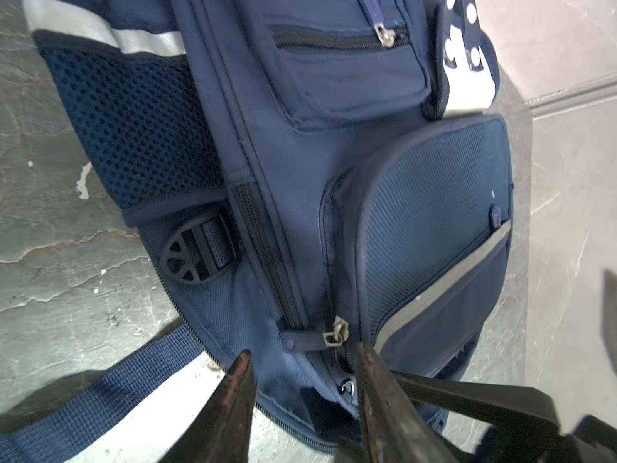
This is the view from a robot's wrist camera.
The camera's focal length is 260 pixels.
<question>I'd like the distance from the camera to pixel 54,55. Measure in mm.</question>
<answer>101 millimeters</answer>
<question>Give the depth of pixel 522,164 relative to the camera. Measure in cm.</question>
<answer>57.8 centimeters</answer>
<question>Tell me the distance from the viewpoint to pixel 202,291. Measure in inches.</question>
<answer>5.6 inches</answer>
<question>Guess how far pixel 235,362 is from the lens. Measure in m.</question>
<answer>0.089 meters</answer>
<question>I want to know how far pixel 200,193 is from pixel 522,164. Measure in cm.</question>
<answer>70.8 centimeters</answer>
